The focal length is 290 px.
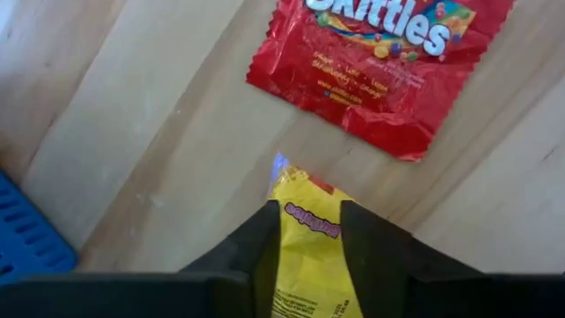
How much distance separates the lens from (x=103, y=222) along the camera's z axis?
0.15 metres

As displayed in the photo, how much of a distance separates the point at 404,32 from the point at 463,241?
0.10 meters

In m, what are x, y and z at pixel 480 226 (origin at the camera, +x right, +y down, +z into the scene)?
(0.089, 0.030, 0.128)

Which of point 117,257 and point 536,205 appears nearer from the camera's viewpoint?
point 536,205

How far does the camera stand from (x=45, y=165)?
5.82 inches

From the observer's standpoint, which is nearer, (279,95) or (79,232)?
(279,95)

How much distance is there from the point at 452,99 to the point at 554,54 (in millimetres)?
42

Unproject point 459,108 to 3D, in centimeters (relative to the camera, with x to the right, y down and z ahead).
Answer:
(7.4, -2.1, 12.0)

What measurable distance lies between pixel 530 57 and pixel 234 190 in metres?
0.14

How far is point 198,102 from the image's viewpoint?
132mm

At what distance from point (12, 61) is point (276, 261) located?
0.520 feet

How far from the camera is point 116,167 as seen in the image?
14.3 cm

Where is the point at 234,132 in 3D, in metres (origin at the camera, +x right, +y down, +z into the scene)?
(-0.022, -0.012, 0.133)

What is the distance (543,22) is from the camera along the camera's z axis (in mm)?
111

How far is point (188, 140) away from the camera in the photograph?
0.448 ft

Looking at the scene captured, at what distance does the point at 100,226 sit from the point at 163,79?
8.5 centimetres

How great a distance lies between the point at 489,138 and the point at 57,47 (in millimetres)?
199

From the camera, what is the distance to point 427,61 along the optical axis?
0.372 ft

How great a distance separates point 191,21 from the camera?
126 millimetres

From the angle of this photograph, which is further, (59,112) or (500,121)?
(59,112)

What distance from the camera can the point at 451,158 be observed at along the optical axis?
0.12 meters
